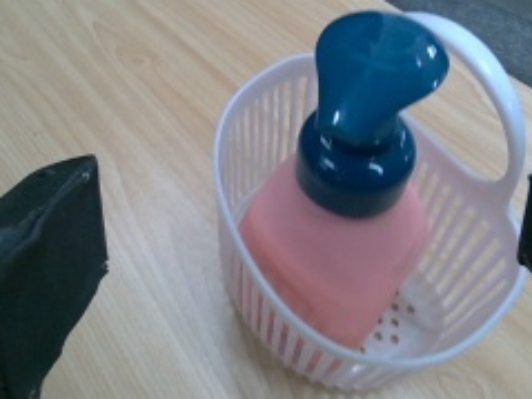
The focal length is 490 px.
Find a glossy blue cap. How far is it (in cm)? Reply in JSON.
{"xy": [381, 61], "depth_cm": 11.5}
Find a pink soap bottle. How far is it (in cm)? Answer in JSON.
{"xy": [332, 226], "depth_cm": 15.7}
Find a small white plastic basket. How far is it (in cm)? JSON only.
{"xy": [457, 293], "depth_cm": 22.1}
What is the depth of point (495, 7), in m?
1.431
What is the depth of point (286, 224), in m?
0.168
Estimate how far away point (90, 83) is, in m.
0.349
